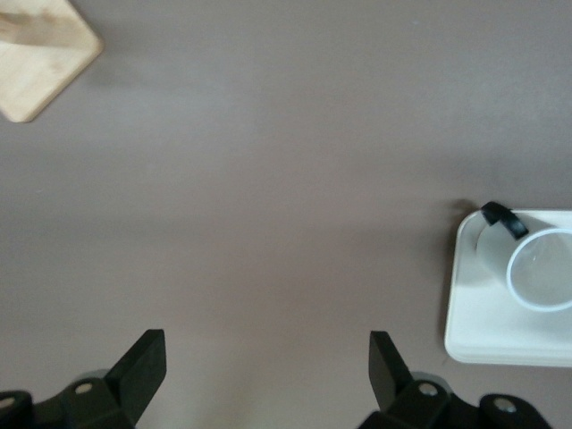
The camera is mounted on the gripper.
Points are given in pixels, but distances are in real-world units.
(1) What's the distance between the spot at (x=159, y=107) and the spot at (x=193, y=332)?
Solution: 31.7 cm
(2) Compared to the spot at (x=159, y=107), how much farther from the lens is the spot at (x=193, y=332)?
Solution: 7.3 cm
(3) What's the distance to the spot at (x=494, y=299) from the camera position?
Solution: 46.2 cm
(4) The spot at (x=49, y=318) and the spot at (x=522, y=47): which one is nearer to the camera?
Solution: the spot at (x=522, y=47)
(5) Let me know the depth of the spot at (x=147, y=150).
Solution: 45.1 cm
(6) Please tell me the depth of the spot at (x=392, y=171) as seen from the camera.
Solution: 43.4 cm
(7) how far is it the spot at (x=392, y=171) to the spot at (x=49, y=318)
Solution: 54.6 cm
